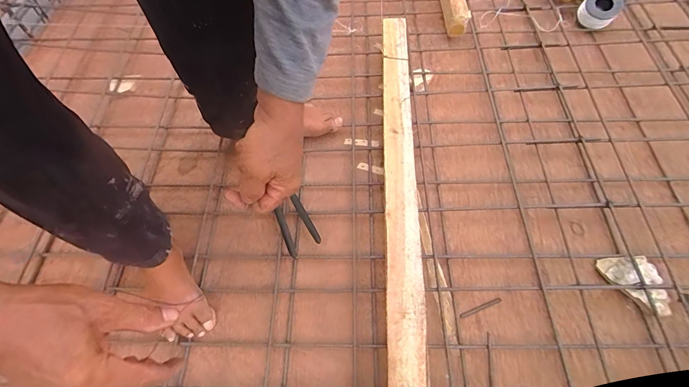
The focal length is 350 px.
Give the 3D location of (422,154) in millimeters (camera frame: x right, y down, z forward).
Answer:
(165, -82, 741)

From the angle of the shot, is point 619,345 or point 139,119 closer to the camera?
point 619,345

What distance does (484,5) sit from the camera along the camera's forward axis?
987mm

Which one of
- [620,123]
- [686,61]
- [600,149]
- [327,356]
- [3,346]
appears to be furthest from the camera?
[686,61]

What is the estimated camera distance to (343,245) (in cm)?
65.0

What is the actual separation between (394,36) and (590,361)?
0.756 m

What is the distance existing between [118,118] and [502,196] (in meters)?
0.888

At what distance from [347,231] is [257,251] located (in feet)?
0.572

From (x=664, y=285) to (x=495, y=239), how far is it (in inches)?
10.44

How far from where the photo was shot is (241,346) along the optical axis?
57.8 centimetres

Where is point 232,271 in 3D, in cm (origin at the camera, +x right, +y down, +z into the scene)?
(-20.6, 14.2, 64.1)

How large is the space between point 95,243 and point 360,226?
16.39 inches

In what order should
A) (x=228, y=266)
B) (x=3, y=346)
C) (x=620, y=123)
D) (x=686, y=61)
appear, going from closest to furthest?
(x=3, y=346) < (x=228, y=266) < (x=620, y=123) < (x=686, y=61)

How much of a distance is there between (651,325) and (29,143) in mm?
862

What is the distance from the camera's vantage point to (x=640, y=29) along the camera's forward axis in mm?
922

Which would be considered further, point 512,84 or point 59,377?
point 512,84

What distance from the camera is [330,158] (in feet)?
2.475

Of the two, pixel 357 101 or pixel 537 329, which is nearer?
pixel 537 329

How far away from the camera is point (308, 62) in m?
0.310

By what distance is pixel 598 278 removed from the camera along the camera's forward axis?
0.619m

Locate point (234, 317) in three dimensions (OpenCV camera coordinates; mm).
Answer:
(-189, 214, 603)

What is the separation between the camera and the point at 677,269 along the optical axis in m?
0.636

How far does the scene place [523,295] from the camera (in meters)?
0.616
